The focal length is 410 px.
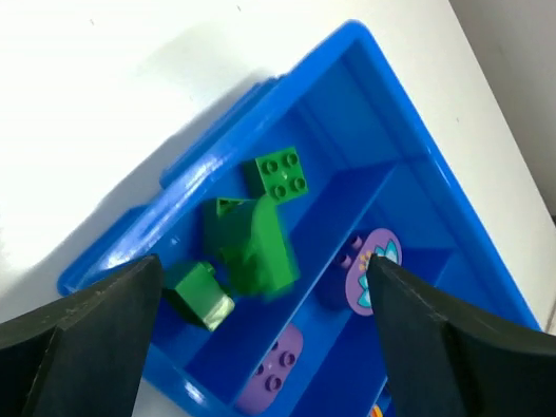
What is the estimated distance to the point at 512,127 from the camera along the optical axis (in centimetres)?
53.6

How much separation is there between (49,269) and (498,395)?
202mm

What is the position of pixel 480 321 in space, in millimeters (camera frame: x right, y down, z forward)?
(42, 23, 84)

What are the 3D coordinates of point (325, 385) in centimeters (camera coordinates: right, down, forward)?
(3.1, 11.7, 27.0)

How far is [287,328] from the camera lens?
0.832 ft

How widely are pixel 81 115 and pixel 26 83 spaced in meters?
0.028

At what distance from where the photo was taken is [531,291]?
487 millimetres

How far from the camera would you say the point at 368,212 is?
0.318 m

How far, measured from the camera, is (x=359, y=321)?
0.295m

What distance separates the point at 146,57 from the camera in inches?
9.39

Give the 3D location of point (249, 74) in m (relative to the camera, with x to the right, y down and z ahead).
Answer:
(-0.019, -0.090, 0.279)

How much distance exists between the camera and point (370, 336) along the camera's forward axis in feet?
0.912

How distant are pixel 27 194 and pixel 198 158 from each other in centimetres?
9.7

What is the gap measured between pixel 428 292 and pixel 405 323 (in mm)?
10

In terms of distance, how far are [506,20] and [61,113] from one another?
468 millimetres

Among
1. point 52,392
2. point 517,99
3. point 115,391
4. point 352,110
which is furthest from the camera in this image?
point 517,99

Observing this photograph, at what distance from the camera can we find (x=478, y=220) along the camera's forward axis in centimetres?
27.1

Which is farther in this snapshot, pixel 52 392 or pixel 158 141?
pixel 158 141

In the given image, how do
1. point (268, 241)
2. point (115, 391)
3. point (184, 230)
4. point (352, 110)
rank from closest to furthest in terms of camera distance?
point (115, 391), point (268, 241), point (184, 230), point (352, 110)

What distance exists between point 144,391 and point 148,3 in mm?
220

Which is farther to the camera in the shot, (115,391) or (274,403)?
(274,403)

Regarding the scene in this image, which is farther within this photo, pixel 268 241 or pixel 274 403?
pixel 274 403

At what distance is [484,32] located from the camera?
0.476m
